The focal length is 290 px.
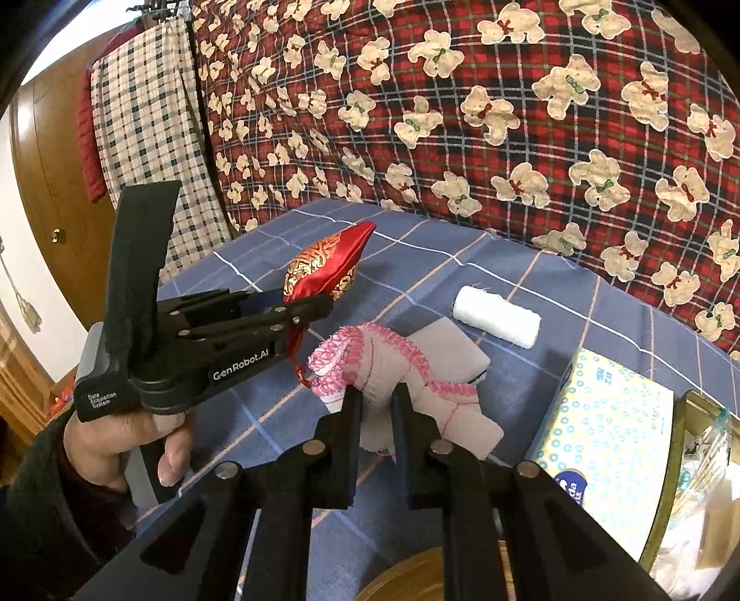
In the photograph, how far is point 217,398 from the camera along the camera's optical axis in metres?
0.22

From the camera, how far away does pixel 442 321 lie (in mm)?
217

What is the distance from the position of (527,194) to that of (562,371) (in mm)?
218

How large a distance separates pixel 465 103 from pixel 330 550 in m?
0.43

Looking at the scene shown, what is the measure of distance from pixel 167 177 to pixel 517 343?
40.27 inches

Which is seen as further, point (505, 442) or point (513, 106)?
point (513, 106)

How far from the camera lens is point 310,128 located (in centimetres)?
44.1

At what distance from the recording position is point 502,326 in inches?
8.70

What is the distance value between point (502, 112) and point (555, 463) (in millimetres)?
331

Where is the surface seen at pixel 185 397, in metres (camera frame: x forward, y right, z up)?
(0.102, -0.083, -0.035)

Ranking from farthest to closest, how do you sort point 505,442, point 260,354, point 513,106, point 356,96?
point 356,96
point 513,106
point 505,442
point 260,354

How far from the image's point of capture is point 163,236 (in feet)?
0.30

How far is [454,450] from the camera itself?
7.5cm

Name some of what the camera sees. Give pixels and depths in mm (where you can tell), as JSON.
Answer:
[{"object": "pink-edged cloth", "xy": [384, 365], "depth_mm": 124}, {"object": "tissue box", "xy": [606, 435]}]

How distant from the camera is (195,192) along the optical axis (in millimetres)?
731

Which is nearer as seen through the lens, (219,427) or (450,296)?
(219,427)

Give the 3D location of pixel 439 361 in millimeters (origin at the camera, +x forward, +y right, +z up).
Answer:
(192, 45, -30)

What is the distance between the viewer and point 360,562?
0.12m
